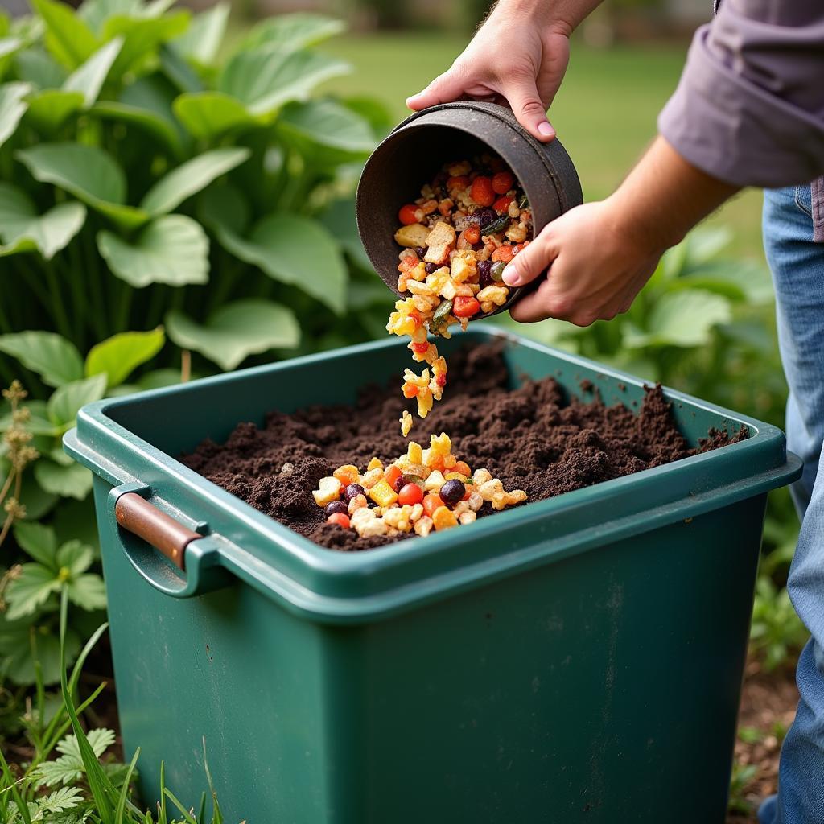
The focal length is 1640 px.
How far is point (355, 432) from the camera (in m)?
1.440
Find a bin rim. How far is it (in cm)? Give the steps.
Position in the image: (434, 552)
Opposite edges: (68, 453), (800, 473)
Size in pixels = sqrt((800 - 68)^2 + (473 - 453)^2) = 732 px
Real size ≈ 49.9 cm
Depth = focal length * real size / size in pixels = 1640 * 49.9 / 732 = 111.8 cm
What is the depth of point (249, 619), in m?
1.137
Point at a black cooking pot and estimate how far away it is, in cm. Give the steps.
Position in the image: (455, 143)
Opposite edges: (356, 196), (562, 146)
Size in pixels = sqrt((562 - 356)^2 + (196 - 146)^2) = 212 px
Real size ≈ 16.5 cm
Depth = focal length * real size / size in pixels = 1640 * 16.5 / 212 = 127.6 cm
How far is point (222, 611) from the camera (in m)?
1.163
